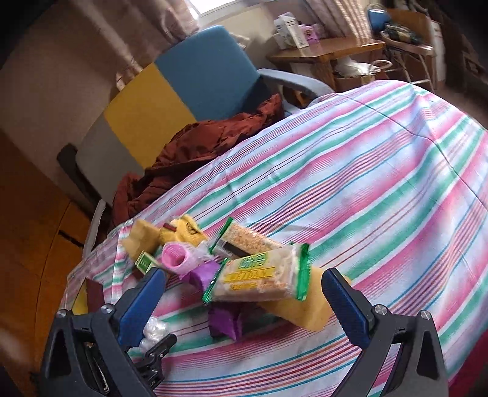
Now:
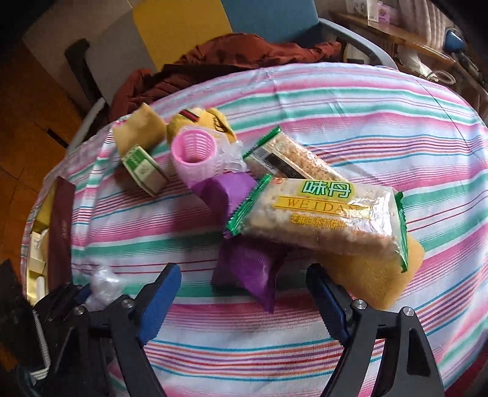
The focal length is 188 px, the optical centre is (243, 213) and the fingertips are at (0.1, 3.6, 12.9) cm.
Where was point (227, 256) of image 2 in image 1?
[212, 317]
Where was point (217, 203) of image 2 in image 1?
[199, 285]
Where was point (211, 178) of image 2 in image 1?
[191, 271]
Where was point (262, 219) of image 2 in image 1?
[219, 291]
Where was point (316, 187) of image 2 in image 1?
[247, 262]
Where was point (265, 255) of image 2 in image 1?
[228, 311]
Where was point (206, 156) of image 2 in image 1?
[183, 259]
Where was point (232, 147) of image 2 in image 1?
[198, 248]
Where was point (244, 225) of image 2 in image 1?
[212, 296]
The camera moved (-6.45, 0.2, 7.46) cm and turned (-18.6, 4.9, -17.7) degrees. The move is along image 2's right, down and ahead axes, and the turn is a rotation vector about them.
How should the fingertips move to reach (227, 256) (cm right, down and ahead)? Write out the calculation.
Same point in image 1: (212, 317)
Lens distortion: too large to triangulate
Depth ≈ 12.9 cm
Right of the camera = (x - centre x) * depth / focal length = (227 - 243) * 12.9 / 188 = -1.1 cm
Down from the camera = (y - centre y) * depth / focal length = (256 - 213) * 12.9 / 188 = 3.0 cm
Offset = (right, down, depth) - fingertips = (-1.1, 3.0, 12.9) - (0.1, 3.6, 12.9) = (-1.2, -0.6, 0.0) cm
If I closed now, would that point be between the fingertips? yes
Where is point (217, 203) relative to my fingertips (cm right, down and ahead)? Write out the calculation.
Same point in image 1: (199, 285)
Lens distortion: too large to triangulate
Depth ≈ 14.1 cm
Right of the camera = (x - centre x) * depth / focal length = (217 - 243) * 14.1 / 188 = -1.9 cm
Down from the camera = (y - centre y) * depth / focal length = (203 - 213) * 14.1 / 188 = -0.8 cm
Offset = (right, down, depth) - fingertips = (-1.9, -0.8, 14.1) - (0.1, 3.6, 12.9) = (-2.0, -4.4, 1.2) cm
If I closed now, would that point be between the fingertips? no
